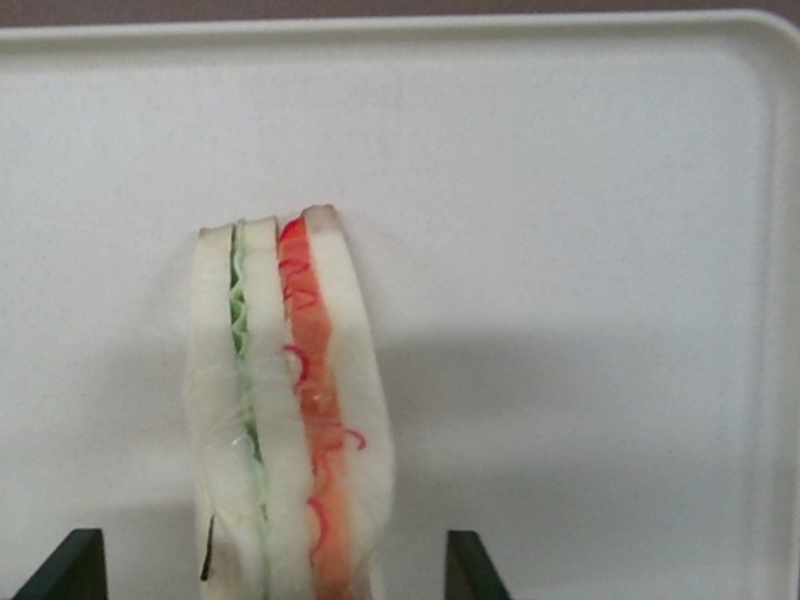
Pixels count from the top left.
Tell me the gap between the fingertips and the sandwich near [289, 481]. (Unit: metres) roughly 0.020 m
